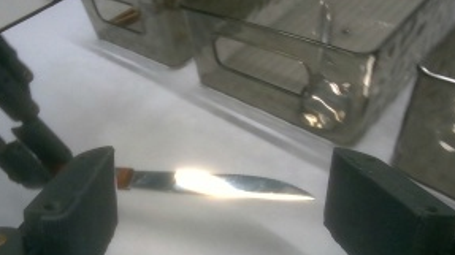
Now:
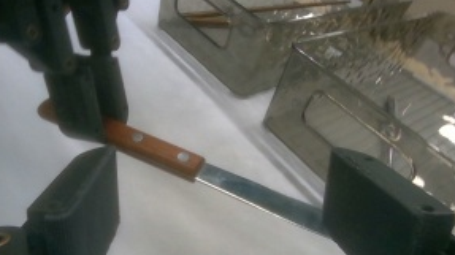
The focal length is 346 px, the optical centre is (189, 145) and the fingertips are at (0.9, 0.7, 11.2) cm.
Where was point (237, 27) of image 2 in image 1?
[144, 12]
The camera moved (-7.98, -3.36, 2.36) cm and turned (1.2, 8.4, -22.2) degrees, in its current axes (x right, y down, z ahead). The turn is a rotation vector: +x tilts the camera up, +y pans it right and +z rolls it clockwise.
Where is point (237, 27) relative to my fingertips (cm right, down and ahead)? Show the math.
Same point in image 1: (144, 12)
Lens distortion: small
Without the rotation = (144, 12) rotated by (-1.2, -8.4, 22.2) degrees = (147, 1)
Shift in x = 147 - 237 = -90 px
Pixels from centre = 147 - 189 = -42 px
Depth = (focal length * move right - pixels from centre * move ahead) / shift = (346 * (-7.98) - (-42) * 2.36) / (-90) = (-2761.08 - (-99.12)) / (-90) = -2661.96 / (-90) = 29.6 cm
Right of the camera = (x - centre x) * depth / focal length = (237 - 189) * 29.6 / 346 = 4.1 cm
Down from the camera = (y - centre y) * depth / focal length = (27 - 145) * 29.6 / 346 = -10.1 cm
From the fingertips = (right, down, depth) - fingertips = (4.1, -10.1, 29.6) - (0.9, 0.7, 11.2) = (3.2, -10.8, 18.4) cm
If I closed now, would that point be between the fingertips? no
